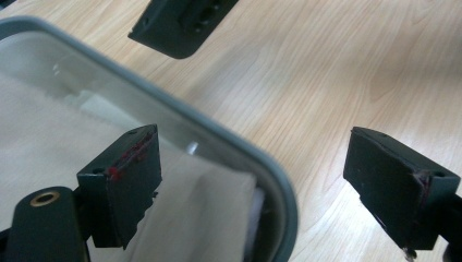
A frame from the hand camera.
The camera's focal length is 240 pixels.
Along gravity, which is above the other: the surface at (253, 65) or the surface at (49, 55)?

surface at (49, 55)

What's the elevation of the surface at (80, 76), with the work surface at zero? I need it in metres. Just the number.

0.025

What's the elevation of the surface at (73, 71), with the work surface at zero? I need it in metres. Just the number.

0.032

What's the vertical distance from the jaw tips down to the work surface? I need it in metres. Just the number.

0.104

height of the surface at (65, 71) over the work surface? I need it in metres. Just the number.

0.035

